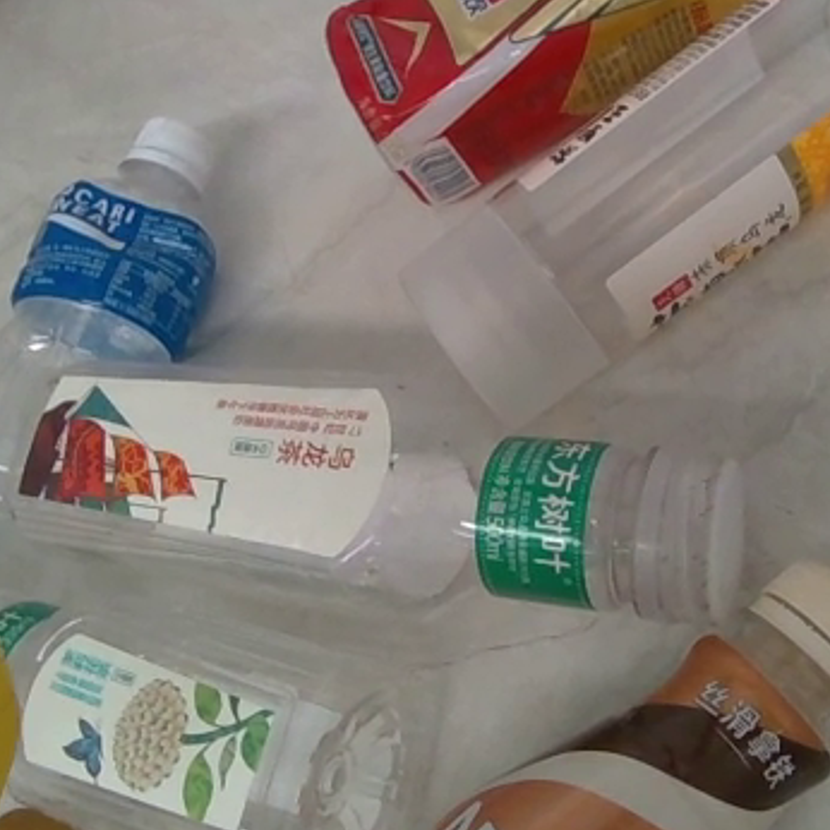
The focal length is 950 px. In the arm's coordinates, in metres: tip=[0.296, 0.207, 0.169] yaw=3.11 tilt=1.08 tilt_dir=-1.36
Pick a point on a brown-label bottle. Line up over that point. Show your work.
Brown-label bottle: at (641, 788)
Going straight down, the gripper lands at: (728, 796)
Offset right in the picture ≈ -0.015 m
Offset up in the picture ≈ 0.002 m
Picture right, in the arm's axes = (cos(yaw), sin(yaw)) = (cos(3.11), sin(3.11)) = (-1.000, 0.032)
Picture up, in the arm's axes = (-sin(yaw), cos(yaw)) = (-0.032, -1.000)
Move = offset right × picture right + offset up × picture up = -0.015 × (-1.000, 0.032) + 0.002 × (-0.032, -1.000) = (0.015, -0.002) m
Target = tip + move = (0.296, 0.207) + (0.015, -0.002) = (0.311, 0.205) m
Distance to move = √(0.015² + (-0.002)²) = 0.015 m
Lined up already (within 0.02 m)? 0.015 < 0.02, so yes
